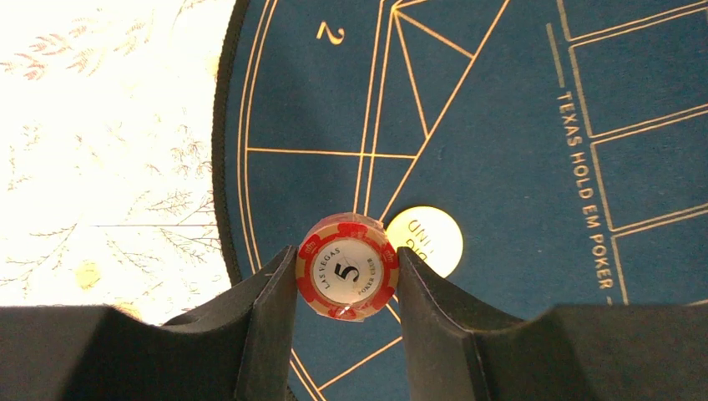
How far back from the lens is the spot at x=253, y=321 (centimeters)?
7.4 centimeters.
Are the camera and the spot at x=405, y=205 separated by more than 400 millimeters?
No.
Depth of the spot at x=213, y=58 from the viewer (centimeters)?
23.1 centimeters.
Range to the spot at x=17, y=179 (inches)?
9.4 inches.
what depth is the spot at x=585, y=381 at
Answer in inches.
1.2 inches.
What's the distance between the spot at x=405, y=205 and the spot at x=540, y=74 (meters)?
0.120 meters.
